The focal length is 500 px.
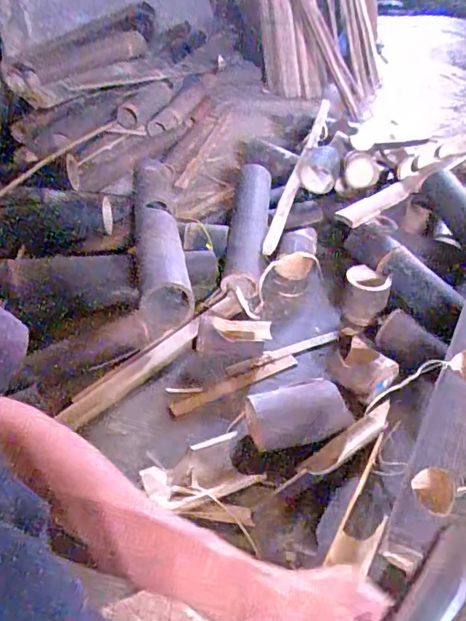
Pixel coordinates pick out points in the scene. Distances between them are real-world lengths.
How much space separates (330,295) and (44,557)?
681mm

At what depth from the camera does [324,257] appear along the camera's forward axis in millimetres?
944

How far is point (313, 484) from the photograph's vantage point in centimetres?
65.2

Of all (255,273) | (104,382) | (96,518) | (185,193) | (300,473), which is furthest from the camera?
(185,193)

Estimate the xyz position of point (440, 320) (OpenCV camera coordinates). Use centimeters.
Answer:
(34.3, 1.6, 82.0)

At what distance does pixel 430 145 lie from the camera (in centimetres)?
130.8

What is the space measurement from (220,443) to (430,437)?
0.938 feet

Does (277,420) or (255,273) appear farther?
(255,273)

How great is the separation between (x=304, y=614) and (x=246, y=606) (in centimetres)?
4.2

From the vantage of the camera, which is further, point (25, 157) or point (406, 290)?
point (25, 157)

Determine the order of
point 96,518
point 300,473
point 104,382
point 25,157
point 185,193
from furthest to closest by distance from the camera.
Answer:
1. point 185,193
2. point 25,157
3. point 104,382
4. point 300,473
5. point 96,518

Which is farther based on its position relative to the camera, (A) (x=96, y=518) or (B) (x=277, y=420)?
(B) (x=277, y=420)

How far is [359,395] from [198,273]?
1.308 feet

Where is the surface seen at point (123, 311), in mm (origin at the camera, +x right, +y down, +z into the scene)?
(-184, 2, 843)

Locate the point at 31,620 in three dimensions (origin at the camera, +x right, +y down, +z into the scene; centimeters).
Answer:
(-13.5, 20.8, 34.2)

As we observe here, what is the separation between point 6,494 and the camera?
1.094 feet

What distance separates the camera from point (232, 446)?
27.22 inches

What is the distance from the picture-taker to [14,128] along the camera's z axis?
1.111 m

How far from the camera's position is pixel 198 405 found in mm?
775

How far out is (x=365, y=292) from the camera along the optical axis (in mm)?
886

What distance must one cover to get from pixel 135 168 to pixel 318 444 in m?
0.891

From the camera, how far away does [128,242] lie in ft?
3.136

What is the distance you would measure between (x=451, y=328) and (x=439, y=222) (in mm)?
265
